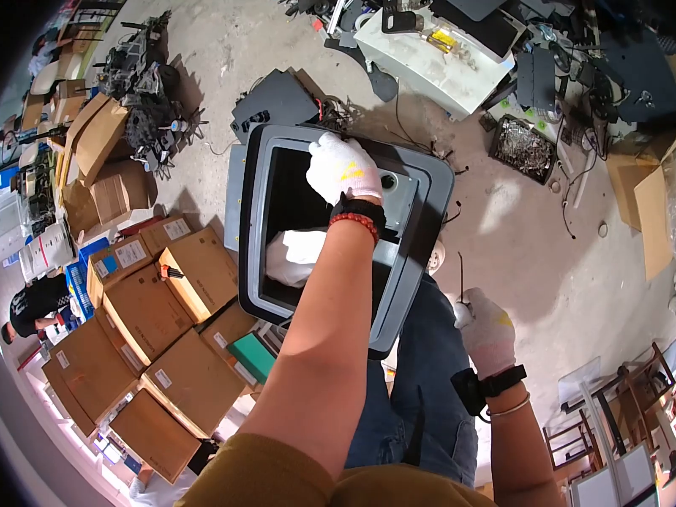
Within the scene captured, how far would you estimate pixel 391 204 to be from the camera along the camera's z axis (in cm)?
58.7

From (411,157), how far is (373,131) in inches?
24.14

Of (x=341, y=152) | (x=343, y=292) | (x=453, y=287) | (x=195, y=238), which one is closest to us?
(x=343, y=292)

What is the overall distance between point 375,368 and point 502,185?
77.8 cm

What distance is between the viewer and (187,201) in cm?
125.9

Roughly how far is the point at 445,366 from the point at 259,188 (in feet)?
1.67

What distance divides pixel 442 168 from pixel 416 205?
0.07 metres

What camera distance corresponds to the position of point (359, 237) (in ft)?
0.92

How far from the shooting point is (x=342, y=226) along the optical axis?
0.29 m

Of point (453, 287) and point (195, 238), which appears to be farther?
point (195, 238)

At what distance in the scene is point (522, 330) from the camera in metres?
0.94

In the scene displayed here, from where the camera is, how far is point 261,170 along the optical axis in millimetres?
428

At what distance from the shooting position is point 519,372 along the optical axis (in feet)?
0.84

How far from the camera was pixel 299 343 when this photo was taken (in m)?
0.22

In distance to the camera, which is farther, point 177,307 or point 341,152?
point 177,307

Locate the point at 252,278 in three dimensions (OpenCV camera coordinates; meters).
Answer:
(-0.179, 0.050, 0.523)

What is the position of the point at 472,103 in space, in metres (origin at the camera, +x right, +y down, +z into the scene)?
(0.376, -0.442, 0.584)

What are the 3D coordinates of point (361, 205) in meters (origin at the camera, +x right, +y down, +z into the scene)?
(0.028, -0.056, 0.302)

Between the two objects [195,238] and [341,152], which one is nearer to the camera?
[341,152]

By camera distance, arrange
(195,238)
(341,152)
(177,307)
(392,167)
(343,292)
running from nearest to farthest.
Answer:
(343,292), (341,152), (392,167), (177,307), (195,238)

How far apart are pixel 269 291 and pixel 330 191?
1.192 feet

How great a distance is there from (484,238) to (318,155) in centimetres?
80.6

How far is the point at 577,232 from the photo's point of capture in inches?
28.30
